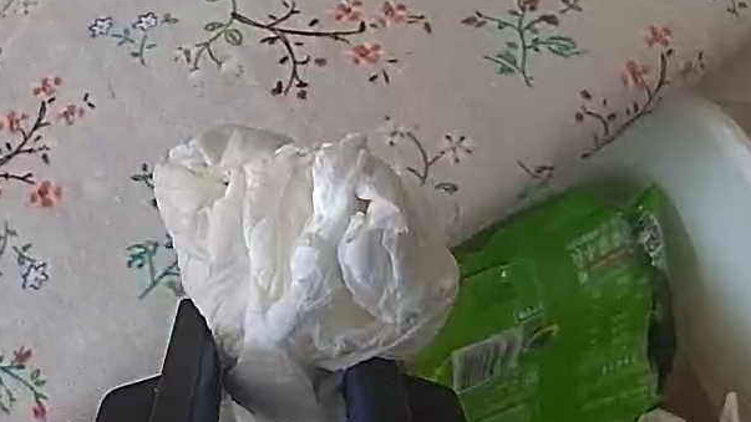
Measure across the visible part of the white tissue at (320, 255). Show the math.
Actual size: about 3.6 cm
Opposite edges: (200, 309), (426, 208)
Apparent size = sqrt((426 - 200)^2 + (309 - 208)^2) = 248 px
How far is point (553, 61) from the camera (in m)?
0.243
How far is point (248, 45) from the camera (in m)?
0.269
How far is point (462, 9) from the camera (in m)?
0.261
